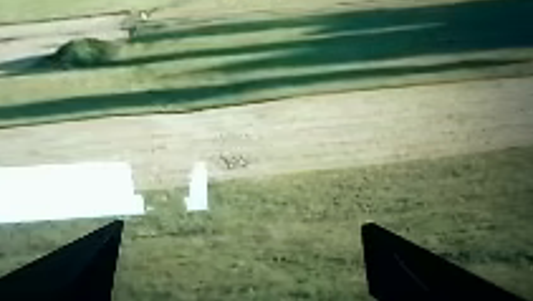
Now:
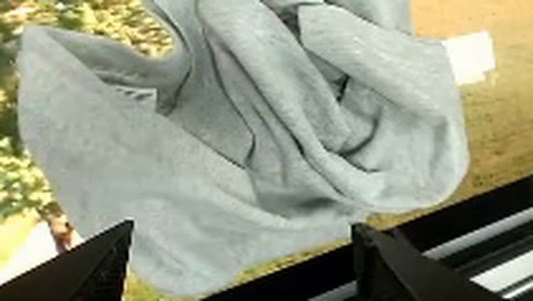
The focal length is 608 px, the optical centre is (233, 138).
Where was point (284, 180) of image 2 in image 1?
out of view
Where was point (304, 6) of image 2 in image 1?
out of view
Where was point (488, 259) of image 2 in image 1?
out of view
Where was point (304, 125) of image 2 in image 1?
out of view
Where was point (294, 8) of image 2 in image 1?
out of view
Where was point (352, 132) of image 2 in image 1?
out of view
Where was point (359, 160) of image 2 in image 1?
out of view
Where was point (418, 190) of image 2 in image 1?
out of view
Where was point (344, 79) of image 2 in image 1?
out of view
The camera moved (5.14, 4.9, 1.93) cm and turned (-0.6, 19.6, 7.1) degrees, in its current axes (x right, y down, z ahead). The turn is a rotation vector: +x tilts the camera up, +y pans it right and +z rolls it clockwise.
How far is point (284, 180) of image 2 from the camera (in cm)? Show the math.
Match in image 1: out of view, so can't triangulate
Depth by eye ≈ 41.3 cm
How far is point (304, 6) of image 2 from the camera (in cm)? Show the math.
Match in image 1: out of view, so can't triangulate
Depth by eye ≈ 39.3 cm
